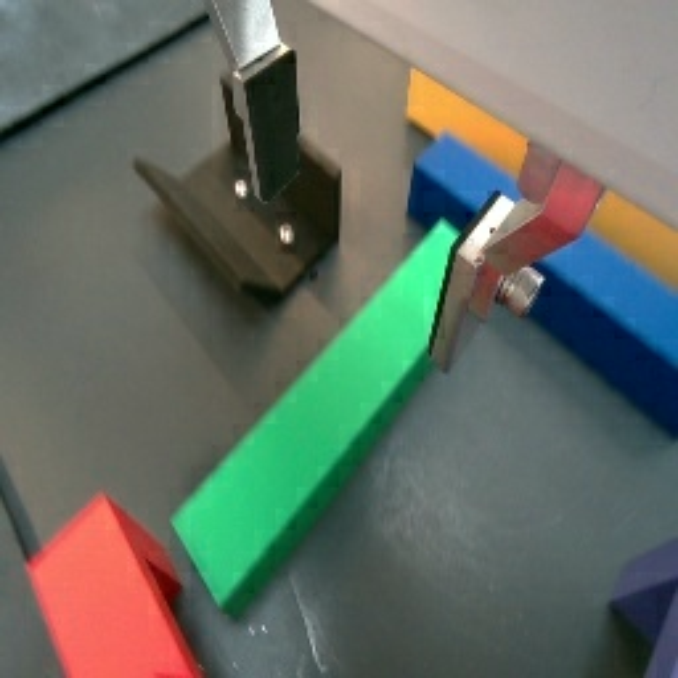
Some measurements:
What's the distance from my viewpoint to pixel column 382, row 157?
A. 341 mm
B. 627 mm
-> A. 341 mm
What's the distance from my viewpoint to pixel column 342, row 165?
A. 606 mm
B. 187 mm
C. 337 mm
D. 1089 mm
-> C. 337 mm
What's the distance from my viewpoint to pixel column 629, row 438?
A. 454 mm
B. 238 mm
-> B. 238 mm
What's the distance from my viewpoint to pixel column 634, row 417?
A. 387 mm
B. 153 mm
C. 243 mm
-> C. 243 mm
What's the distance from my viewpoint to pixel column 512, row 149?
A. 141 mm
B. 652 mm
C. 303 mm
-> C. 303 mm
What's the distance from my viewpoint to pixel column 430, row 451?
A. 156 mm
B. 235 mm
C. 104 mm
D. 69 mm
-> B. 235 mm
